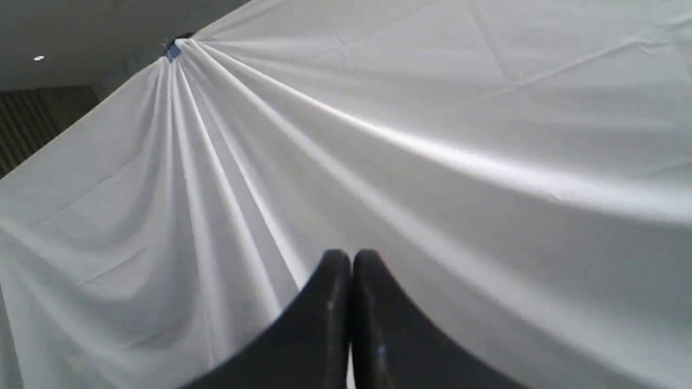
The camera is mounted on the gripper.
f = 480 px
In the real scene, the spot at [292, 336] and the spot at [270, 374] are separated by 1.3 centimetres, point to point.
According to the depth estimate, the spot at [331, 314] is 8.5 centimetres from the camera.
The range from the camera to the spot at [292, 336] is 7.6 centimetres.
